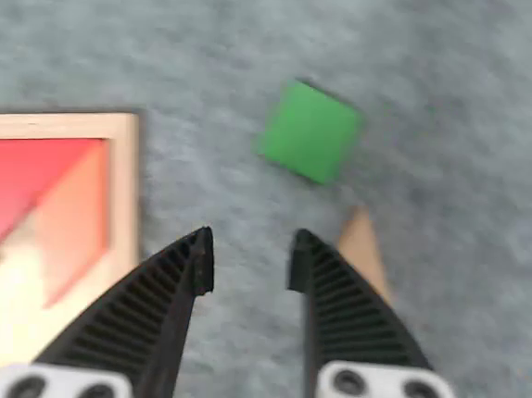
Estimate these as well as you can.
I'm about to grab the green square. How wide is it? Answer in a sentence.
The real-world width of the green square is close to 3.8 cm.
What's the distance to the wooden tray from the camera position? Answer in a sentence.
In camera coordinates, the wooden tray has a depth of 18.0 cm.
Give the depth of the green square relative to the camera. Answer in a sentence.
The green square is at a depth of 18.7 cm.
